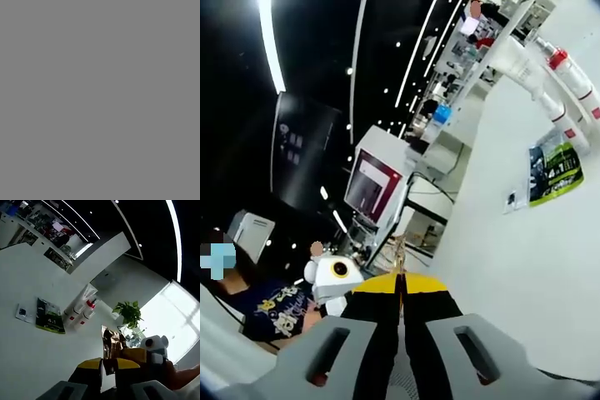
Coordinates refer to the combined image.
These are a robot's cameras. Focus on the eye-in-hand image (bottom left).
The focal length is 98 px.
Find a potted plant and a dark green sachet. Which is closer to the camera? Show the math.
Potted plant: pixel (129, 313), depth ≈ 113.5 cm
Dark green sachet: pixel (50, 316), depth ≈ 31.3 cm
Depths: 31.3 < 113.5
Closer: dark green sachet
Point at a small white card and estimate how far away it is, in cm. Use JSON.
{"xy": [23, 313], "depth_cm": 21.1}
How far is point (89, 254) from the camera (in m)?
2.335
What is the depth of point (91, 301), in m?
0.394
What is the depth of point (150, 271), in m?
2.757
